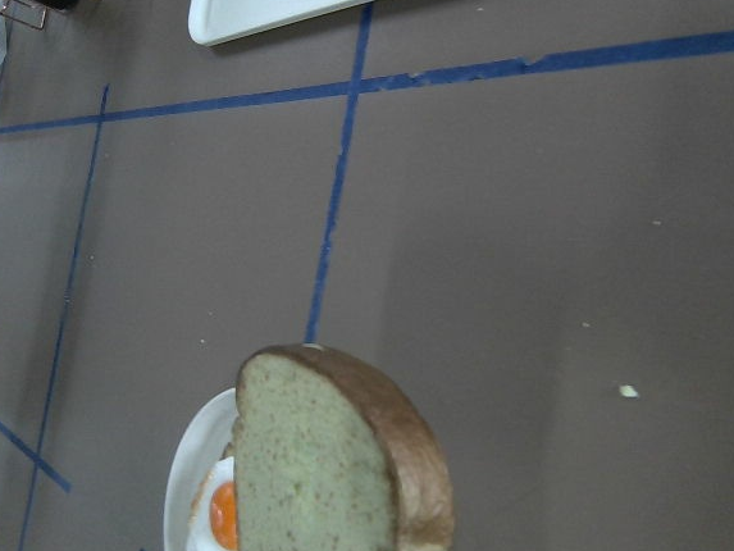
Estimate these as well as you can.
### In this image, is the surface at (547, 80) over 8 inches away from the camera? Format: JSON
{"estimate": true}

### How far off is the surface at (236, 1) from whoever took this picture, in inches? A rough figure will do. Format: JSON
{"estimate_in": 21}

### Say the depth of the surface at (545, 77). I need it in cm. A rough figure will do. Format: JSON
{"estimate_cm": 32}

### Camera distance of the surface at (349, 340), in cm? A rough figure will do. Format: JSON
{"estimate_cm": 39}

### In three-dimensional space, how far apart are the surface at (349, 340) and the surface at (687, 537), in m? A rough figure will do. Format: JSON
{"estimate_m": 0.21}

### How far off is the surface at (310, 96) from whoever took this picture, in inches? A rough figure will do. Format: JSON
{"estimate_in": 18}

